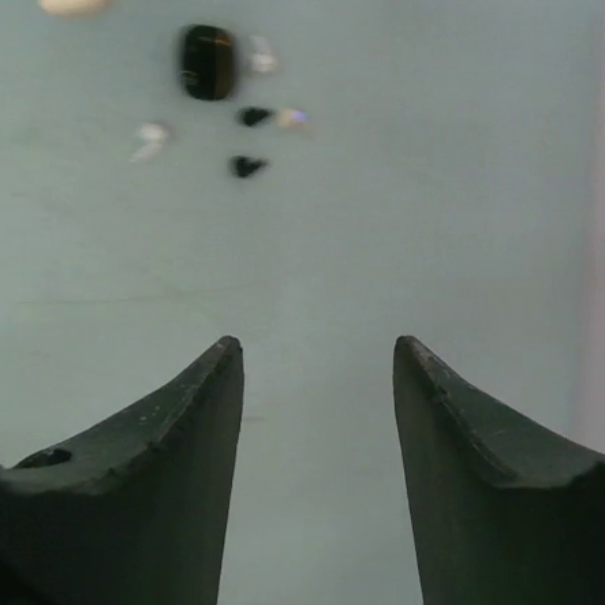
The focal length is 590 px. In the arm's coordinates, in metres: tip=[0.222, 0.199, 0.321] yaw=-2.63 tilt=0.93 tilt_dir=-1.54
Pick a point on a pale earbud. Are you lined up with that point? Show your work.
Pale earbud: at (150, 133)
Going straight down, the gripper lands at: (87, 270)
Offset right in the picture ≈ 0.047 m
Offset up in the picture ≈ 0.098 m
Picture right, in the arm's axes = (cos(yaw), sin(yaw)) = (cos(-2.63), sin(-2.63)) = (-0.872, -0.490)
Picture up, in the arm's axes = (-sin(yaw), cos(yaw)) = (0.490, -0.872)
Move = offset right · picture right + offset up · picture up = 0.047 · (-0.872, -0.490) + 0.098 · (0.490, -0.872) = (0.007, -0.108) m
New position = tip + move = (0.222, 0.199) + (0.007, -0.108) = (0.229, 0.091) m
Length of the move = √(0.007² + (-0.108)²) = 0.108 m
Lined up (within 0.02 m)? 0.108 ≥ 0.02, so no
